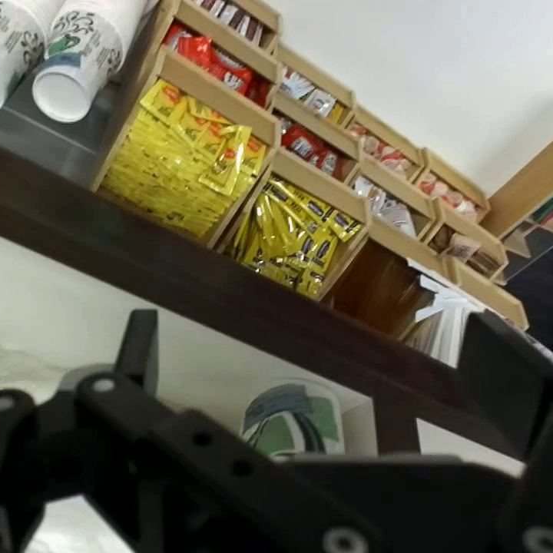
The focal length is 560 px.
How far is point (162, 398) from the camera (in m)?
0.368
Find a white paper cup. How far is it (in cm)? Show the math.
Pixel: (85, 54)
Endpoints: (46, 56), (107, 78)
Size in the image = √((107 − 46)² + (78 − 56)²) = 65 px
Actual size ≈ 6.6 cm
Depth = focal length × actual size / size in the image = 560 × 6.6 / 65 = 56.9 cm
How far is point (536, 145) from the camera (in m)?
0.949
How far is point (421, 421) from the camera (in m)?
0.378
